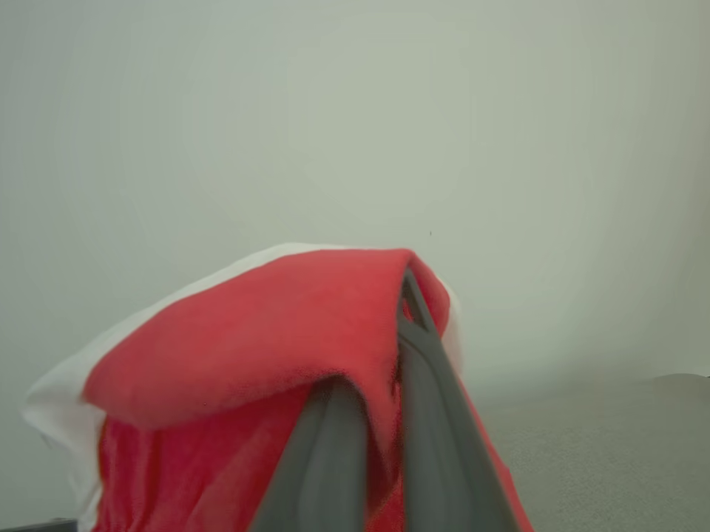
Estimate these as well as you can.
Find the depth of pixel [246, 154]. In cm, please. Answer in JSON.
Answer: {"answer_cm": 54.2}
Tell me the distance between the camera and the grey seat at [634, 442]. In cm, please. Answer in JSON.
Answer: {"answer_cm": 52.3}
Tell me if pixel [5, 487] is nearer to the camera than 45 cm. Answer in JSON.
Answer: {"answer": false}
Tell me the distance from the viewpoint to pixel [622, 348]. In cm, please. Answer in JSON.
Answer: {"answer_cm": 92.0}
Give me the depth of pixel [458, 181]. In cm, please. Answer in JSON.
Answer: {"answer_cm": 63.8}
What's the camera's distance to pixel [358, 237]? In cm, please. Answer in JSON.
Answer: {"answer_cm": 63.6}
Estimate, in the real 3D scene, the distance from pixel [2, 251] to the grey seat at [634, 442]. In cm, please. Answer in JSON.
Answer: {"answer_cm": 94.7}
Estimate, in the real 3D scene, the distance from pixel [358, 237] to pixel [418, 129]. In cm, please. Answer in JSON.
Answer: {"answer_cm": 20.3}
